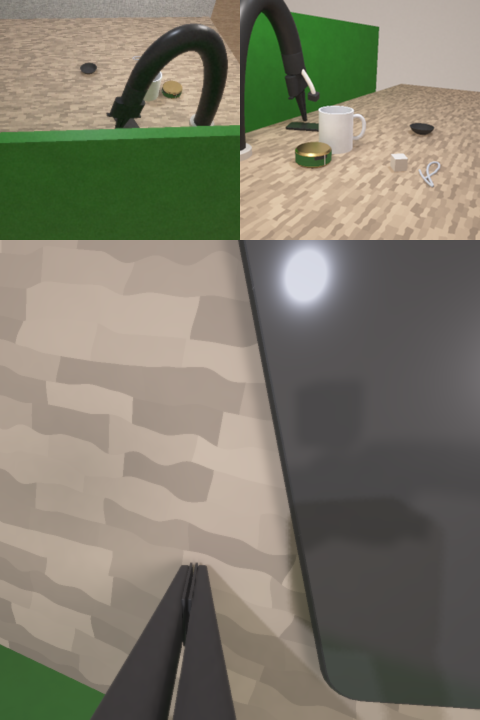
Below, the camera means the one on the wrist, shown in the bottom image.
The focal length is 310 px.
[request] Under 0.09 meters from the camera, point (181,710)? True or false?
[reply] True
[request] Is it point (426,489) or point (60,648) that's closer to the camera? Use a full sentence.
[reply] From the camera's viewpoint, the closer of point (426,489) and point (60,648) is point (426,489).
[request] I need the depth offset of point (148,374) relative to the phone near (410,459), please. Use a full sentence.
[reply] The difference in camera distance, point (148,374) minus the phone near (410,459), is 0.020 meters.
[request] depth from camera for point (92,567)
Use a full sentence.
[reply] Seen from the camera, point (92,567) lies at a depth of 0.115 meters.
[request] Compute the depth of point (125,349) in camera coordinates. Use a full sentence.
[reply] In camera coordinates, point (125,349) has a depth of 0.096 meters.
[request] The phone near (410,459) from point (60,648), distance? Use a full sentence.
[reply] The vector from the phone near (410,459) to point (60,648) has a length of 0.148 meters.
